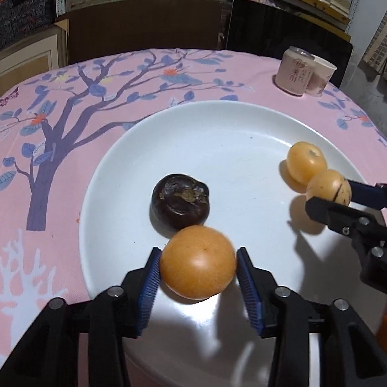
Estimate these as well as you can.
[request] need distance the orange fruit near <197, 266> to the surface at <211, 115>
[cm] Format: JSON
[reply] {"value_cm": 15.4}
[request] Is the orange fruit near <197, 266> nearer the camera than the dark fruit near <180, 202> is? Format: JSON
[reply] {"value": true}
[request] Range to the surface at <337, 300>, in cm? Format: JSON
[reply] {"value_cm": 5.9}
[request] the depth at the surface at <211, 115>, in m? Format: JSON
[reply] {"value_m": 0.196}
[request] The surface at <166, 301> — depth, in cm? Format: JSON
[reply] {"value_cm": 11.3}
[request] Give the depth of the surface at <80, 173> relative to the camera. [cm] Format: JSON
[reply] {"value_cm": 17.1}
